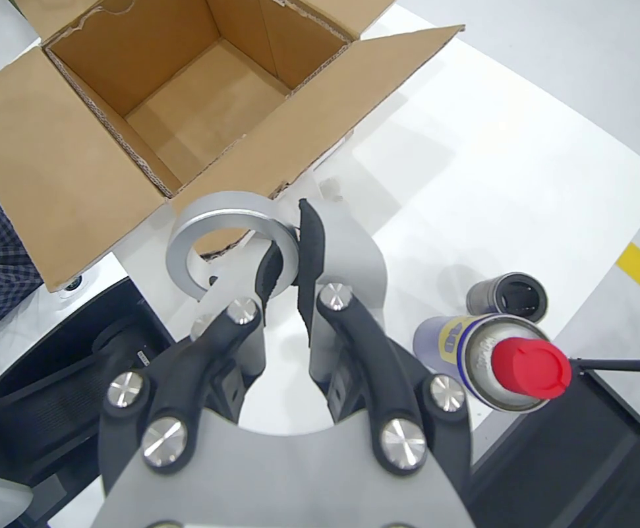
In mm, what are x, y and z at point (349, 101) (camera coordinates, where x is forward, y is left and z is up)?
(204, -19, 110)

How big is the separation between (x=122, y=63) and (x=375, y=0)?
0.37 m

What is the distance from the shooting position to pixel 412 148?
0.43 m

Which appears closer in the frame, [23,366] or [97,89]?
[97,89]

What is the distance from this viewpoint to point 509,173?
16.11 inches

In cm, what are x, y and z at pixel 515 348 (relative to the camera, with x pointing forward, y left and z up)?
(18.9, -11.2, -4.8)

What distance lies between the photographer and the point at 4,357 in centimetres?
65.9

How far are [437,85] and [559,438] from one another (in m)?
0.98

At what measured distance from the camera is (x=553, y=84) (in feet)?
3.81

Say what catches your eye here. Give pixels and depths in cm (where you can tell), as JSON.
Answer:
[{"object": "dark cylinder", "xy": [509, 294], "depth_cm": 32.7}, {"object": "silver metal ring", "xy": [195, 238]}, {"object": "red cap", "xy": [498, 362], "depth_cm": 20.4}]

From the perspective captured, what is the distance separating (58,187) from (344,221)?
0.984 ft

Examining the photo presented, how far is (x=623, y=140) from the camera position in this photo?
1107mm

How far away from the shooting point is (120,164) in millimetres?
270

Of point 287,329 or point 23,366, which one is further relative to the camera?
point 23,366

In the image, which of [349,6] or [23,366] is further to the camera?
[23,366]

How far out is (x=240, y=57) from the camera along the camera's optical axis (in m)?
0.47

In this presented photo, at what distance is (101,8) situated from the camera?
0.33 m

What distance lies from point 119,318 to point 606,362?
122.4 cm
